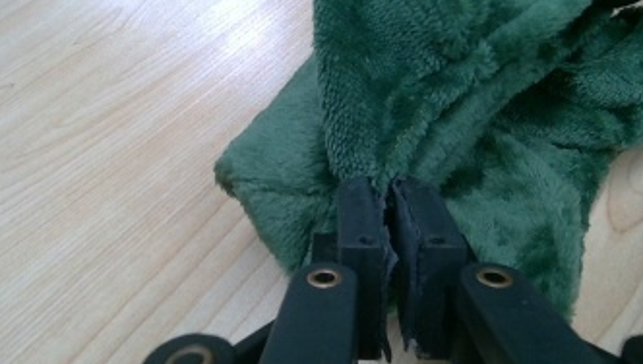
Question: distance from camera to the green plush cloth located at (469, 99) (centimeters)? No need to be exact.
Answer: The depth is 11 cm.

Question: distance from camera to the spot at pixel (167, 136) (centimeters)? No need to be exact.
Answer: The depth is 20 cm.

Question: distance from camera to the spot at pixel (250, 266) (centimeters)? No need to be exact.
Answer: The depth is 16 cm.

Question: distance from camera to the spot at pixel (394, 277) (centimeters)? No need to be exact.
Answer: The depth is 9 cm.

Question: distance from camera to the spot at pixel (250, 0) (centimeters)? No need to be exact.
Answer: The depth is 24 cm.

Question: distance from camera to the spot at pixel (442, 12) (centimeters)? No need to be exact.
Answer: The depth is 10 cm.

